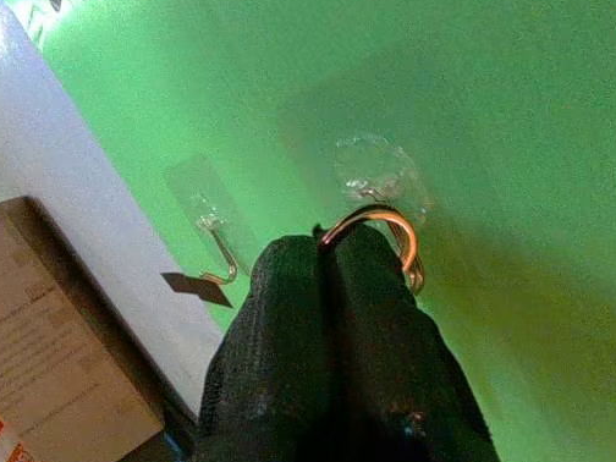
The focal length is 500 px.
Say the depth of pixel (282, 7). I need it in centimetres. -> About 8.9 centimetres
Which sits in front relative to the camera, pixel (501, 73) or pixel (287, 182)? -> Pixel (501, 73)
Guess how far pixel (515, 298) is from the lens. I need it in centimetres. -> About 9.1 centimetres
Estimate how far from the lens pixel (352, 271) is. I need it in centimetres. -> About 8.4 centimetres
